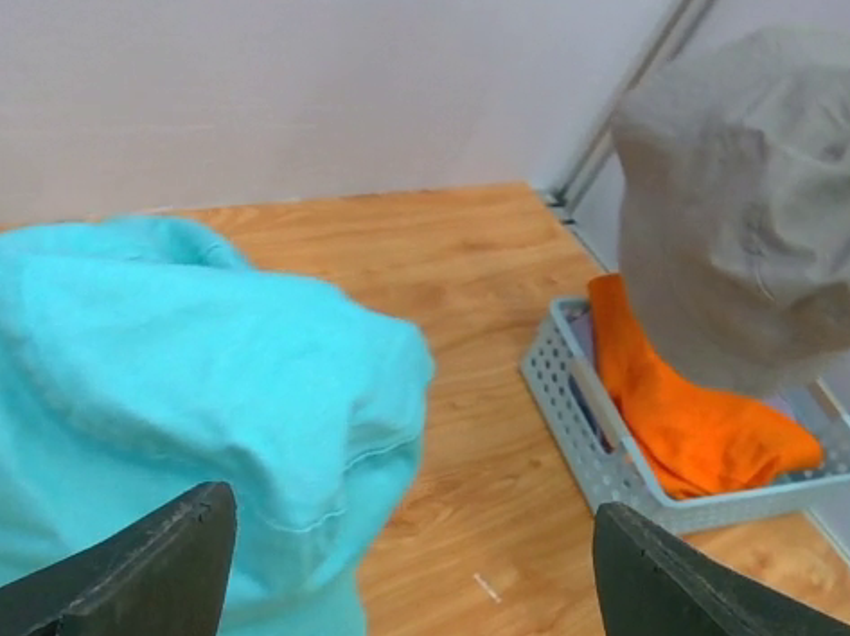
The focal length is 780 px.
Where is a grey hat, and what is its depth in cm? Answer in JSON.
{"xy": [780, 266], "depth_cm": 41.7}
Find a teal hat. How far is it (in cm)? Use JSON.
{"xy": [124, 369], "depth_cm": 21.2}
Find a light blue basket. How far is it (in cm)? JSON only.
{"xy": [611, 473], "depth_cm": 62.7}
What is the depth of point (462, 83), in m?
0.737
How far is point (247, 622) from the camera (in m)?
0.256
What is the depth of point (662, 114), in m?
0.466
